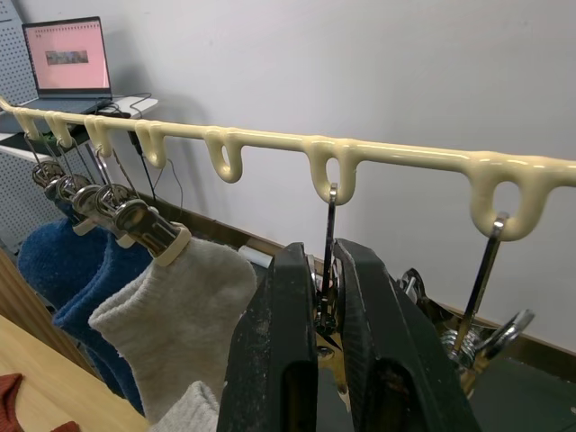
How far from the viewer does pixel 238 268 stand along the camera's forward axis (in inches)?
6.74

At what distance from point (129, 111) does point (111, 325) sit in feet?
3.162

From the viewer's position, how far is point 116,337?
0.492 feet

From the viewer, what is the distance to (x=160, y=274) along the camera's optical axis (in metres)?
0.151

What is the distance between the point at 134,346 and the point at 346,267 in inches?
4.59

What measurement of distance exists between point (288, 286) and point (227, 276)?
3.94 inches

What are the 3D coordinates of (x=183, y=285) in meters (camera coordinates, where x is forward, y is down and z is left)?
(0.158, 0.032, 0.047)

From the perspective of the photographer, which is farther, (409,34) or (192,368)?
(409,34)

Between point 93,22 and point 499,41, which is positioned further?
point 93,22

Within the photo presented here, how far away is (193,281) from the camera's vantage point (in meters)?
0.160

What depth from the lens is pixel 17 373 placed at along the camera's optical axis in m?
0.335

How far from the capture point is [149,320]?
155mm

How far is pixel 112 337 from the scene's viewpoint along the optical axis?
0.490ft

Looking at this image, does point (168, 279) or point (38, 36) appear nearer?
point (168, 279)

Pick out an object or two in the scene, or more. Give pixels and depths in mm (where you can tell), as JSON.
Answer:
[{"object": "metal clip", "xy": [330, 261]}, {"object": "laptop", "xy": [67, 56], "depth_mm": 1069}]

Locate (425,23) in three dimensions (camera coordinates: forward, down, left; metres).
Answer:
(0.634, -0.353, -0.257)

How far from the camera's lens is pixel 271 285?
76mm
